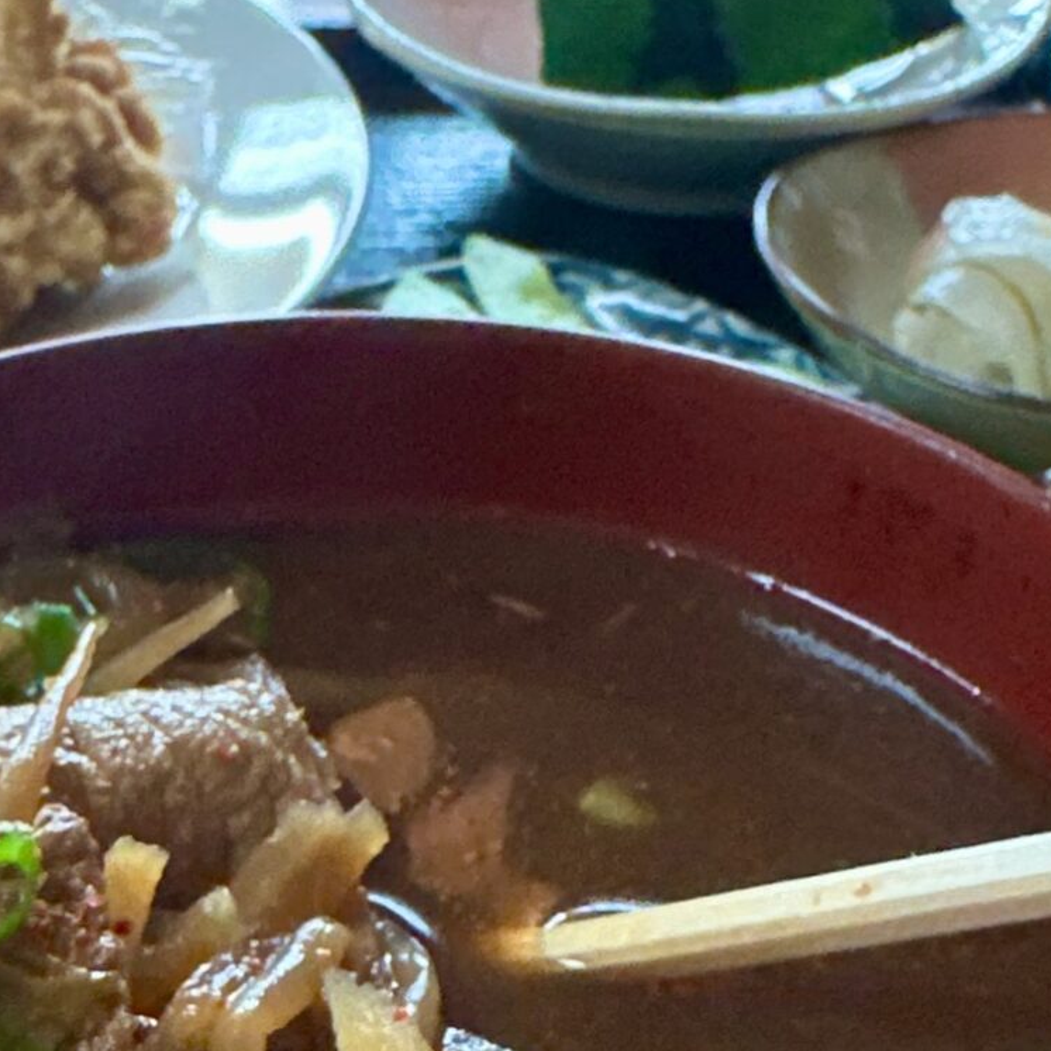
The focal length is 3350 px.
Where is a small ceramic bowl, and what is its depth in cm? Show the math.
Position in the image: (650, 145)
Edge pixels: (357, 21), (1000, 81)
Span in the image = √((1000 − 357)² + (81 − 21)²) = 646 px
Physical span ≈ 10.0 cm
Depth = focal length × physical span ÷ span in the image = 3350 × 10.0 ÷ 646 = 51.9 cm
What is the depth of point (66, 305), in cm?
46.4
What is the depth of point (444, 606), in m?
0.367
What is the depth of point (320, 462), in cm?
36.4
